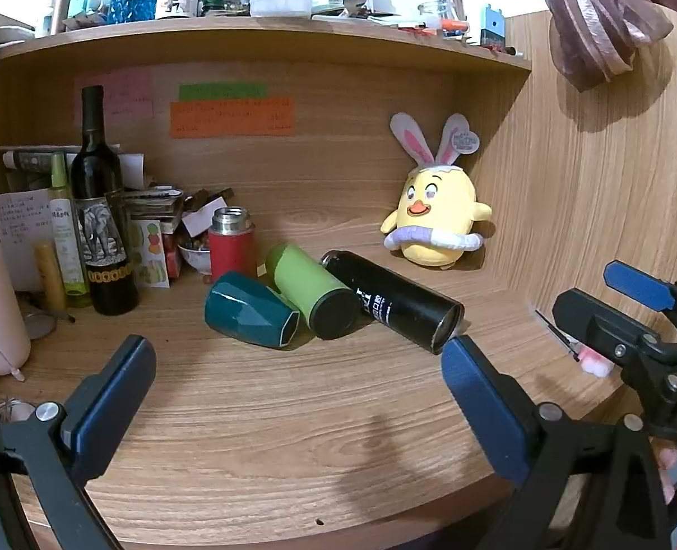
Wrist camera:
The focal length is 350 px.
At what distance from the camera does the black cup @ (x=392, y=301) appear in mm? Use a full sentence.
The picture puts the black cup @ (x=392, y=301) at a depth of 389 millimetres.
At what distance from the camera does the green cup @ (x=310, y=290) appear in mm? Use a full sentence.
The picture puts the green cup @ (x=310, y=290) at a depth of 384 millimetres.
At what distance from the camera does the wine bottle @ (x=98, y=209) appear in mm? Use a full sentence.
The picture puts the wine bottle @ (x=98, y=209) at a depth of 318 millimetres.
At what distance from the camera does the red flask @ (x=232, y=242) appear in mm? Use a full sentence.
The picture puts the red flask @ (x=232, y=242) at a depth of 389 millimetres.
At what distance from the camera does the yellow plush chick @ (x=436, y=222) appear in mm? Use a full sentence.
The picture puts the yellow plush chick @ (x=436, y=222) at a depth of 526 millimetres.
At what distance from the camera does the wooden desk @ (x=277, y=428) appear in mm? Use a full sentence.
The picture puts the wooden desk @ (x=277, y=428) at a depth of 269 millimetres.
At what distance from the camera does the teal cup @ (x=248, y=310) appear in mm? Use a full sentence.
Measured from the camera, the teal cup @ (x=248, y=310) is 347 millimetres away.
